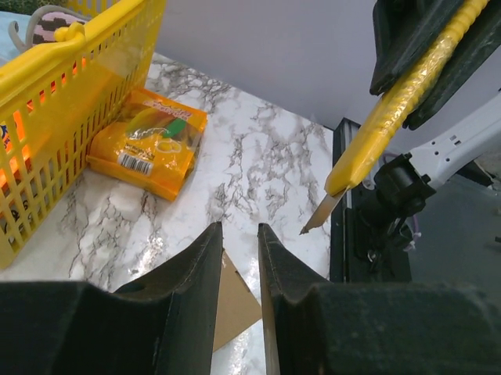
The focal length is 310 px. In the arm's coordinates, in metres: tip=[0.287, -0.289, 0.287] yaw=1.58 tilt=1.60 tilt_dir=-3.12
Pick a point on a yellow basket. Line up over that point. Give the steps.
Yellow basket: pixel (63, 89)
Spot straight below the gripper: (169, 358)
Gap right in the picture ~ -0.150 m
Gap up in the picture ~ 0.168 m
Picture right, in the arm's axes = (cos(yaw), sin(yaw)) = (cos(1.58), sin(1.58)) = (-0.009, 1.000)
Picture up, in the arm's axes = (-sin(yaw), cos(yaw)) = (-1.000, -0.009)
Move = gap right * picture right + gap up * picture up = -0.150 * (-0.009, 1.000) + 0.168 * (-1.000, -0.009) = (-0.167, -0.152) m
Target = tip + move = (0.287, -0.289) + (-0.167, -0.152) = (0.120, -0.441) m
Length of the move = sqrt((-0.167)**2 + (-0.152)**2) = 0.226 m
Lined up before moving (within 0.02 m)? 0.226 >= 0.02, so no
